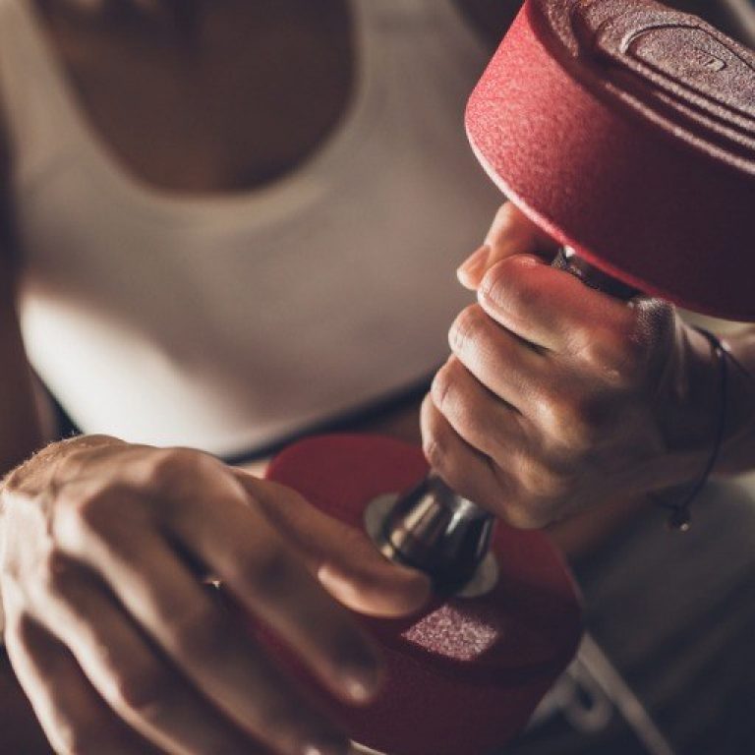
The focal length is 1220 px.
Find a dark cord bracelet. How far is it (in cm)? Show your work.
Position in the image: (723, 389)
Edge pixels: (683, 531), (725, 346)
Size in the image = √((725 − 683)² + (531 − 346)²) = 190 px
Real size ≈ 6.8 cm
Depth = focal length × real size ÷ size in the image = 1220 × 6.8 ÷ 190 = 43.7 cm
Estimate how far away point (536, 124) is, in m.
0.325
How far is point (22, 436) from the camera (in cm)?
56.1
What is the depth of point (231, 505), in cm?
31.5
